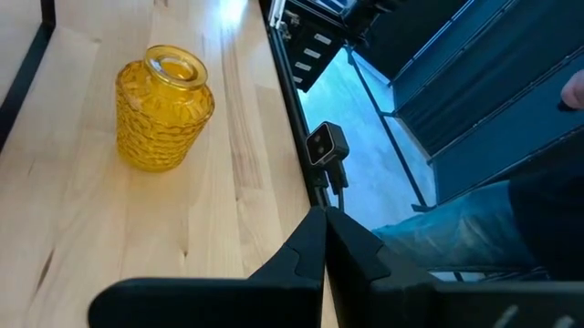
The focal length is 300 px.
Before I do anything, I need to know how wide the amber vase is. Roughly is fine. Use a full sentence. In reality, the amber vase is 7cm wide.
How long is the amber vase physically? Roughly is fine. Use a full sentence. The true length of the amber vase, not its pixel size, is 11cm.
